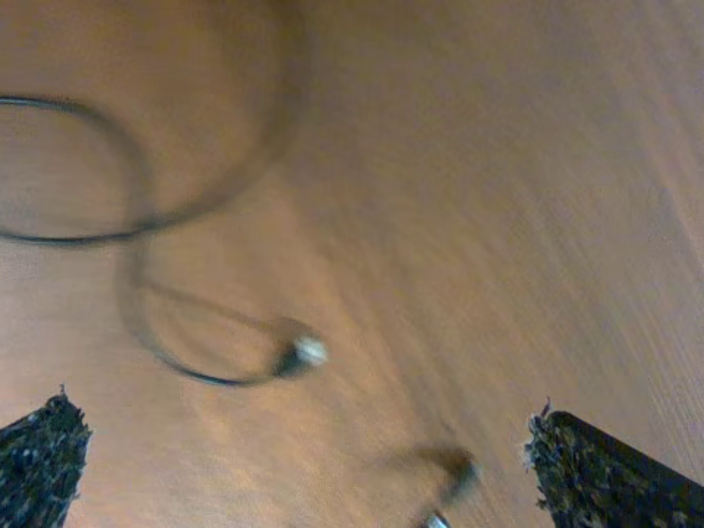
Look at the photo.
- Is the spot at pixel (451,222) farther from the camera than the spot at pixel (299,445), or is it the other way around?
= spot at pixel (451,222)
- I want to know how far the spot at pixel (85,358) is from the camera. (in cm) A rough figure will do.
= 23
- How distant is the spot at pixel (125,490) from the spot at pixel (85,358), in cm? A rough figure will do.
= 7
